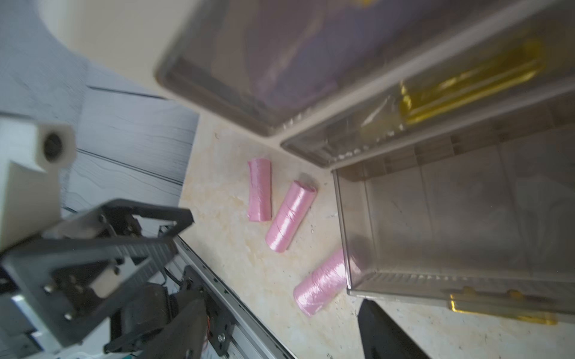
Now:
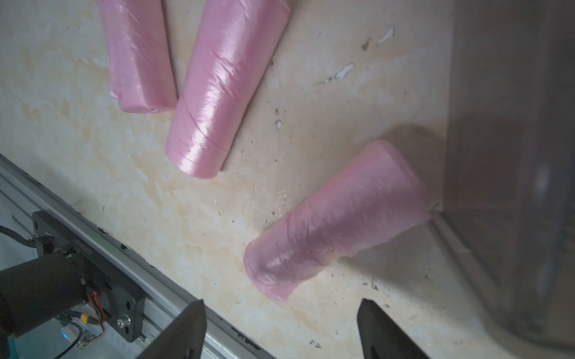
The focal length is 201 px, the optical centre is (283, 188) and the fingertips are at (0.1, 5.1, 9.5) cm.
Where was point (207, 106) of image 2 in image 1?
[284, 224]
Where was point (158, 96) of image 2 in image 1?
[265, 216]
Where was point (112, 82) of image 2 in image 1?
[249, 210]
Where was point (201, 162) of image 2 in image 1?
[279, 245]
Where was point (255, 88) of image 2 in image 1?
[303, 216]
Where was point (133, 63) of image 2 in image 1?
[258, 205]
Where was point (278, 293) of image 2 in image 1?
[308, 310]
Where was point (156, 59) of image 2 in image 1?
[266, 202]
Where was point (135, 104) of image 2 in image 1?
[256, 220]
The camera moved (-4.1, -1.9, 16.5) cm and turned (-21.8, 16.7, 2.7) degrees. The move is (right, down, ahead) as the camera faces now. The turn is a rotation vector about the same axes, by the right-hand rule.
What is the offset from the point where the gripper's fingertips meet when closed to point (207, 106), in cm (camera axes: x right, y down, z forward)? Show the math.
Match in image 1: (284, 224)
Lens distortion: small, but non-square pixels can throw off triangulation
Depth by eye ~ 10.8 cm
Right of the camera ~ -4.1 cm
Down from the camera ~ -4.1 cm
Offset = (right, down, depth) - fingertips = (-4.1, -4.1, 10.8) - (0.1, 5.1, 9.5) = (-4.2, -9.2, 1.3) cm
Between the fingers? no
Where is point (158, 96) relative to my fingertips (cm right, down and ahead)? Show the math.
Match in image 1: (265, 216)
Lens distortion: small, but non-square pixels can throw off triangulation
Depth by eye ~ 12.9 cm
Right of the camera ~ -8.0 cm
Down from the camera ~ -5.5 cm
Offset = (right, down, depth) - fingertips = (-8.0, -5.5, 12.9) - (0.1, 5.1, 9.5) = (-8.1, -10.6, 3.4) cm
Between the fingers? no
